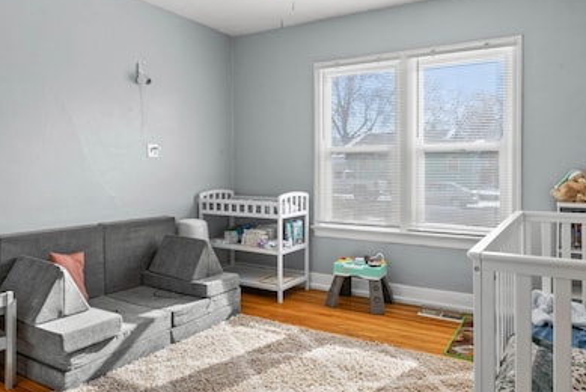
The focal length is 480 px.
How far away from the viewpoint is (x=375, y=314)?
3841mm

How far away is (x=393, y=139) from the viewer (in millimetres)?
4097

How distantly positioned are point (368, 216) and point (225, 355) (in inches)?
73.2

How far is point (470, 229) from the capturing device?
3828 mm

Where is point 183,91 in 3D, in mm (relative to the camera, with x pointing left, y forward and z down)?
(1007, 4281, -962)

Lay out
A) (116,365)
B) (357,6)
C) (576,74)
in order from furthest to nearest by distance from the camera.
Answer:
(357,6) → (576,74) → (116,365)

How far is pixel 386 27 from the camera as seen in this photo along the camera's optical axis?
4026mm

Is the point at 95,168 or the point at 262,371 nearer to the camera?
the point at 262,371

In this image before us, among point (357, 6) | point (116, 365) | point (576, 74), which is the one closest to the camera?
point (116, 365)

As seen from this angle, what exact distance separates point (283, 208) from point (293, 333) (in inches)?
43.4

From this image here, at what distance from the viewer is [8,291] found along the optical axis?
2600 mm

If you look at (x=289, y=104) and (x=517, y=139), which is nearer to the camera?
(x=517, y=139)

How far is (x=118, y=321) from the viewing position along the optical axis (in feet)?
8.97

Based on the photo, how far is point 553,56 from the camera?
3396 mm

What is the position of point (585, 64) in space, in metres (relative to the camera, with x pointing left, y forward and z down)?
(-2.03, 3.30, -0.92)

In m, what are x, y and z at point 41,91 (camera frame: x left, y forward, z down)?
(1.69, 3.13, -0.71)

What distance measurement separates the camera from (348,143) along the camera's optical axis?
4334 millimetres

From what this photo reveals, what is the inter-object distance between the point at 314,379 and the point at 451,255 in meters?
1.73

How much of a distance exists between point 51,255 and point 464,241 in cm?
299

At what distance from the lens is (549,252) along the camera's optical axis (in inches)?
111

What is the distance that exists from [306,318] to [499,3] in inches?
110

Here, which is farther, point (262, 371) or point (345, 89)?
point (345, 89)

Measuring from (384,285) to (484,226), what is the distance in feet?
3.07
